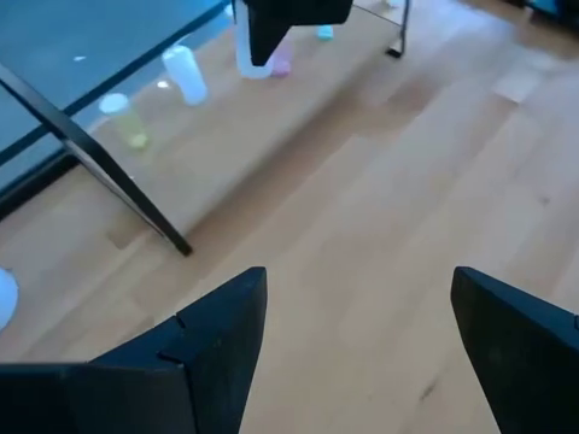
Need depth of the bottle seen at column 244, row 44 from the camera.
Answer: around 13.4 inches
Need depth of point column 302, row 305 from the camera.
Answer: around 15.3 inches
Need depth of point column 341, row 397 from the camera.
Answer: around 13.5 inches
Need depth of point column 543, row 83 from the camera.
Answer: around 19.6 inches
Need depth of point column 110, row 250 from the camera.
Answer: around 17.6 inches
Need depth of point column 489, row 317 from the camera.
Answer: around 3.2 inches
